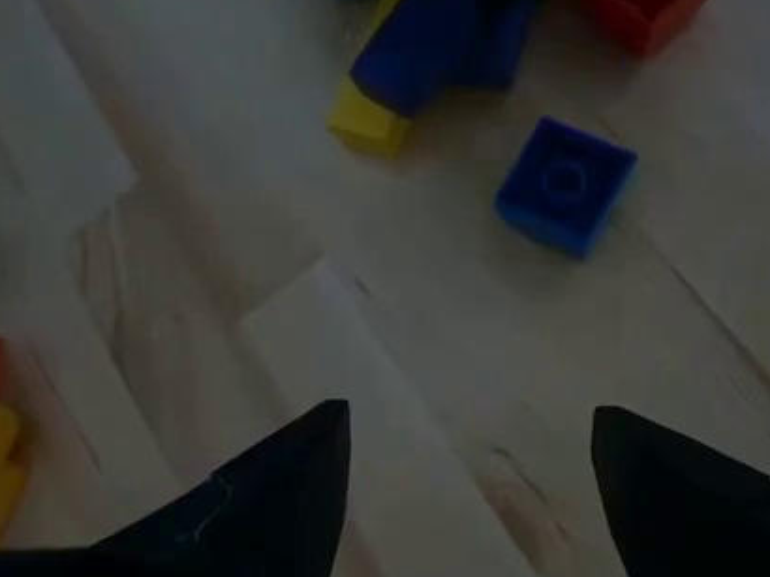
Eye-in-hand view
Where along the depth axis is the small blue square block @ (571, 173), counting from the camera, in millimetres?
187 millimetres
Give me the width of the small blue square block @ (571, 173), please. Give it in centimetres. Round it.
3 centimetres
